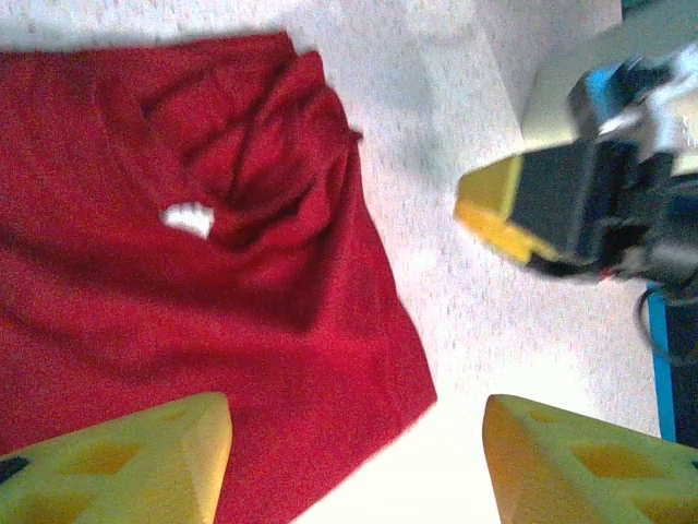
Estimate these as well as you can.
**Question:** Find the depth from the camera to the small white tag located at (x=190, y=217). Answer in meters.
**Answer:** 0.229 meters

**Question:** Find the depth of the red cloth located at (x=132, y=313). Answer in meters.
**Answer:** 0.229 meters

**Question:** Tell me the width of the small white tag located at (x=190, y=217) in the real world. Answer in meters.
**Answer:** 0.027 meters

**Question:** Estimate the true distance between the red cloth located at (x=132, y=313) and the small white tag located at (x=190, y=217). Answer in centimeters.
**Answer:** 6.1 centimeters

